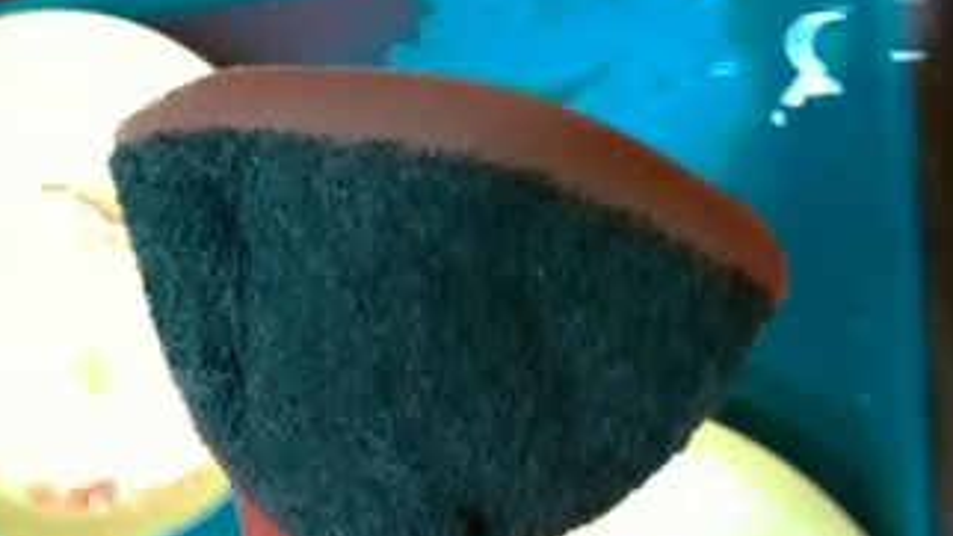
Q: Should the plate at (13, 410) be slid right or left to be centred horizontally, assuming the camera doesn't move?
A: right
Q: With an aperture of 2 cm, is the gripper wide enough for the sponge?
A: no
Q: Which side of the image would the sponge move toward on its way to the plate at (13, 410), the left or the right?
A: left
Q: Which way, closer to the camera or farther from it, must the plate at (13, 410) be carried to arrive at the sponge?
A: closer
Q: Vertically in the image, from the sponge to the plate at (13, 410): up or down?
A: down
